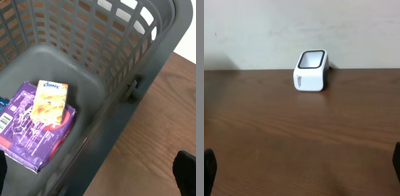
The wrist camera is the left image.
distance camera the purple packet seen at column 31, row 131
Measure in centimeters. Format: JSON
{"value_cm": 30.2}

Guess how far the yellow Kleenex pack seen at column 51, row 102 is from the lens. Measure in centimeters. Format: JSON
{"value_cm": 30.5}

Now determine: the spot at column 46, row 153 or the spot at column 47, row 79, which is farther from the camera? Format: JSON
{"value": "spot at column 47, row 79"}

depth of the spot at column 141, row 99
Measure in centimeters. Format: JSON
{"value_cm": 14.7}

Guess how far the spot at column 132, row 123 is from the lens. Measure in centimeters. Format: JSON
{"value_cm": 43.6}

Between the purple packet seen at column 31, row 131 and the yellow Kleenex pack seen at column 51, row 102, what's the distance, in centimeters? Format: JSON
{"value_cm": 6.1}

